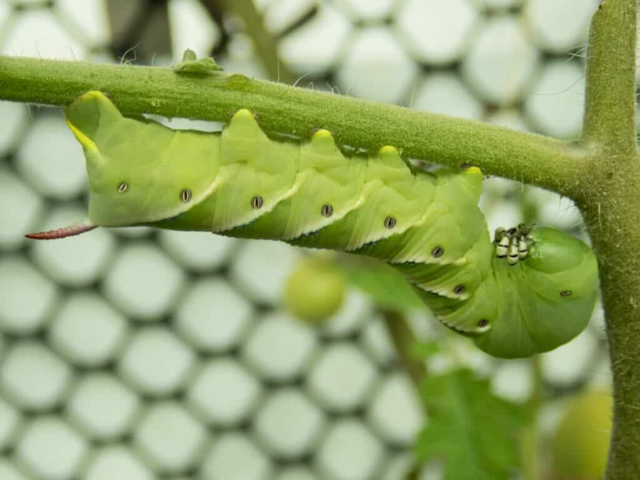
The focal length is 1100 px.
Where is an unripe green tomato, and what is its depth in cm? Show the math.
Position in the image: (314, 290)
Endpoints: (298, 317), (330, 262)
Apparent size = √((330 − 298)² + (317 − 262)²) = 64 px
True size ≈ 1.2 cm
Distance = focal length × true size / apparent size = 1100 × 1.2 / 64 = 20.6 cm
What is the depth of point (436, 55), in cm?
27.6
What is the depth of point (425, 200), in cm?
12.7
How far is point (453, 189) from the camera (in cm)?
12.5
